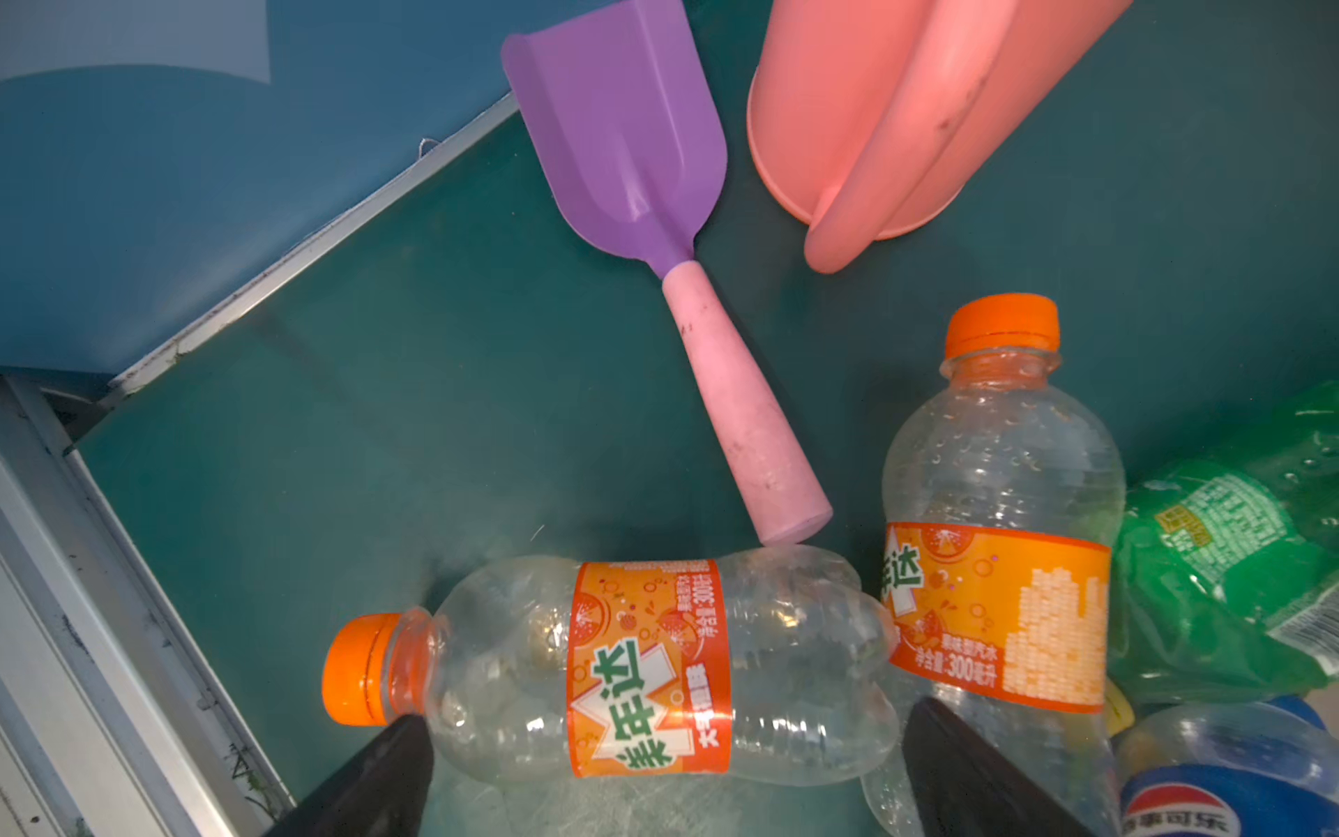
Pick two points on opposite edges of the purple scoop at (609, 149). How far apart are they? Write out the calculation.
Physical size ≈ 7.0 cm
Opposite edges: (544, 170), (717, 115)
Size in pixels = √((717 - 544)² + (170 - 115)²) = 182 px
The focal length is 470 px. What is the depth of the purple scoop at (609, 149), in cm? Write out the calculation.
Depth = focal length · physical size / size in pixels = 470 · 7.0 / 182 = 18.1 cm
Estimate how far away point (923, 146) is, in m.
0.102
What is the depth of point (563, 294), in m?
0.190
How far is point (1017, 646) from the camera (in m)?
0.122
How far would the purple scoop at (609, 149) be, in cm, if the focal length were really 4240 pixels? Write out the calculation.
Depth = focal length · physical size / size in pixels = 4240 · 7.0 / 182 = 163.1 cm
